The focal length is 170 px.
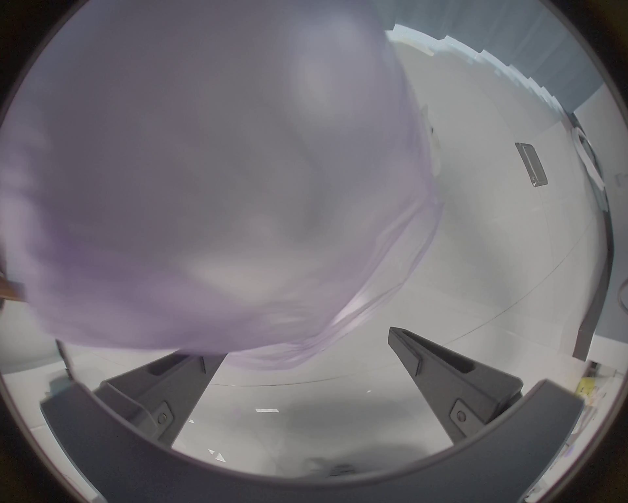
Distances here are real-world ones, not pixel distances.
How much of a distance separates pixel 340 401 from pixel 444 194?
1.236ft

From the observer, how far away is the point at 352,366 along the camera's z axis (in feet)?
0.73

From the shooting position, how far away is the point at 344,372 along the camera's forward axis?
22.3 cm

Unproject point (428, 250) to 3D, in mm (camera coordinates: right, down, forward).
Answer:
(172, -2, 221)

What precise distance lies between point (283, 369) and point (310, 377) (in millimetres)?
46

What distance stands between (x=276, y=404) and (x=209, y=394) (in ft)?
0.49

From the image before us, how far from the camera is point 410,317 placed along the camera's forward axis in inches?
8.59

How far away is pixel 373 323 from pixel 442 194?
226 millimetres

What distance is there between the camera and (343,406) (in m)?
0.22

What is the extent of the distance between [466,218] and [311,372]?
349mm

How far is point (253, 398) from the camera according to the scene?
23.6 cm

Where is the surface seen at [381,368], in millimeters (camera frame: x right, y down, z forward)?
(105, 180, 218)

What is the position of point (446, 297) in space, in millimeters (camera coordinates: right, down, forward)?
(205, 71, 213)

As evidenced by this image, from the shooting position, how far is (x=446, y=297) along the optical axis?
0.21 meters

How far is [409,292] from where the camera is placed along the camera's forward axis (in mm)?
221

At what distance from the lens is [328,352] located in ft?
0.75

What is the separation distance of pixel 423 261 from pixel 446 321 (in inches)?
4.16

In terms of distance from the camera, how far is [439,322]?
21.2cm
